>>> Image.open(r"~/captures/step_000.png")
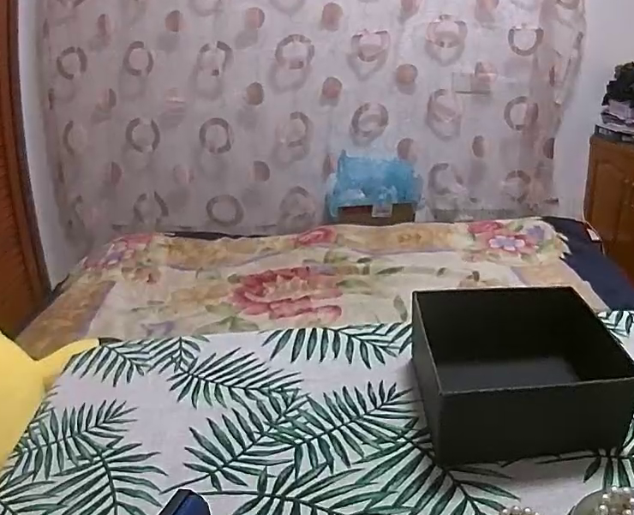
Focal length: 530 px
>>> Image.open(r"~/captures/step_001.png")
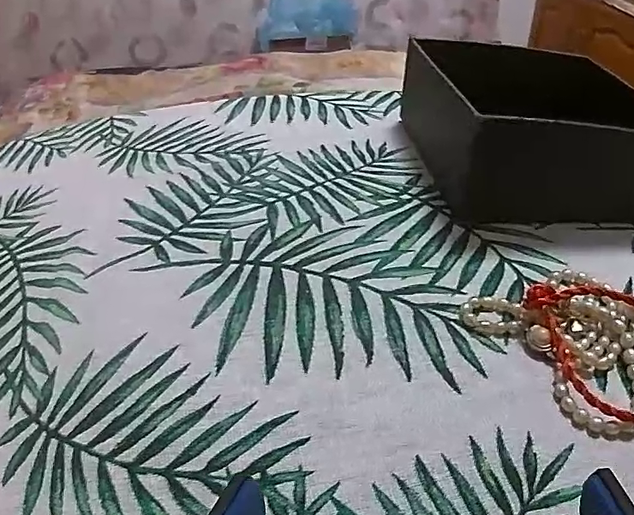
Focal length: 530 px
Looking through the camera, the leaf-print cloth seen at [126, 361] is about 0.18 meters away.
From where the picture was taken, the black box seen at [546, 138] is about 0.21 meters away.
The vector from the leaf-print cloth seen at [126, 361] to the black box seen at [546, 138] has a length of 0.19 meters.
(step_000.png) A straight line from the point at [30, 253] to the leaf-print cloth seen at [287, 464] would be 1.24 meters long.
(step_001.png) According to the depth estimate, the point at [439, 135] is 0.26 meters from the camera.
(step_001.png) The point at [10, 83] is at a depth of 1.87 meters.
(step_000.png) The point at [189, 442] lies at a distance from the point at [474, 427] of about 0.19 meters.
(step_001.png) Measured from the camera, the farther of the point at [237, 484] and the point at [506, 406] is the point at [506, 406].
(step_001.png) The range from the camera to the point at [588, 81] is 0.31 meters.
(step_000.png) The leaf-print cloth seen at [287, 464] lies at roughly 0.31 meters from the camera.
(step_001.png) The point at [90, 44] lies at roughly 1.87 meters from the camera.
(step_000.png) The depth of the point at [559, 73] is 2.01 meters.
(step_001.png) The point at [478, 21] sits 2.02 meters from the camera.
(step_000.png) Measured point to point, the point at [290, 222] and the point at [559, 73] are 1.33 meters apart.
